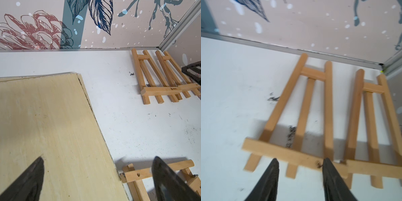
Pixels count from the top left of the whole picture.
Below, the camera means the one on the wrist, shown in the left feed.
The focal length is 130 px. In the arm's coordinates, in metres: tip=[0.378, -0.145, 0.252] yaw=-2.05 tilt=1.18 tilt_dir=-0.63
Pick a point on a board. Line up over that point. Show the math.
Board: pixel (14, 136)
Spot straight below the gripper: (60, 186)
Gap right in the picture: about -0.109 m
Gap up in the picture: about 0.077 m
Picture right, in the arm's axes = (cos(yaw), sin(yaw)) = (cos(-2.05), sin(-2.05)) = (-0.461, -0.887)
Picture up, in the arm's axes = (-sin(yaw), cos(yaw)) = (0.887, -0.461)
Move = gap right * picture right + gap up * picture up = -0.109 * (-0.461, -0.887) + 0.077 * (0.887, -0.461) = (0.119, 0.061) m
Target = tip + move = (0.378, -0.145) + (0.119, 0.061) = (0.497, -0.084) m
Distance to move = sqrt(0.119^2 + 0.061^2) = 0.134 m
Already lined up (within 0.02 m)? 0.134 >= 0.02, so no
